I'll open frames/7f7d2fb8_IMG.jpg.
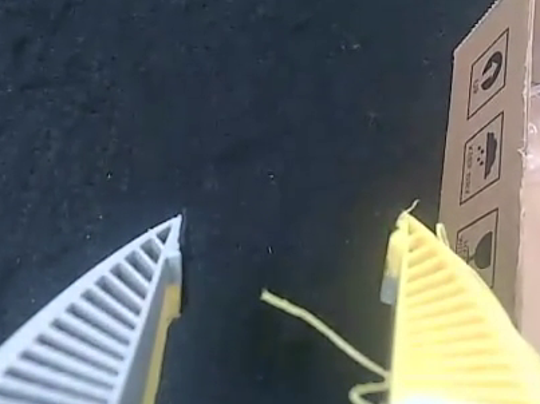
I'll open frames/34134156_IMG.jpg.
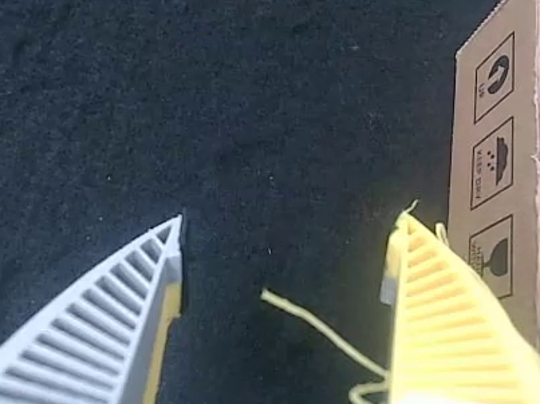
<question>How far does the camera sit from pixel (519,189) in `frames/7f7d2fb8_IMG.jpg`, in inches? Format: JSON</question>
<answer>{"result_in": 6.3}</answer>
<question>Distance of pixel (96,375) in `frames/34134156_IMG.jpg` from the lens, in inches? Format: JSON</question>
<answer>{"result_in": 3.5}</answer>
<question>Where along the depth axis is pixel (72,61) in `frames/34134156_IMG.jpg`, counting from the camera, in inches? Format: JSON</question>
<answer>{"result_in": 7.7}</answer>
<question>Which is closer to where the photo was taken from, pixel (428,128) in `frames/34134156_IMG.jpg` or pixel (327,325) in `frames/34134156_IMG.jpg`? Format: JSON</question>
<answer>{"result": "pixel (327,325) in `frames/34134156_IMG.jpg`"}</answer>
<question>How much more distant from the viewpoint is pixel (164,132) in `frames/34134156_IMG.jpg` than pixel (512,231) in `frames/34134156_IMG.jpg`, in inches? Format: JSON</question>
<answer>{"result_in": 1.4}</answer>
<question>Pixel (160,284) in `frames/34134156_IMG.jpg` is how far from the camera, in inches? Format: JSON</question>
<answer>{"result_in": 4.3}</answer>
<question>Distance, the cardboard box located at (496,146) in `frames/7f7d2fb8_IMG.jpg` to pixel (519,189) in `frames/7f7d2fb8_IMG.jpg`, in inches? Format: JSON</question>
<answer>{"result_in": 0.9}</answer>
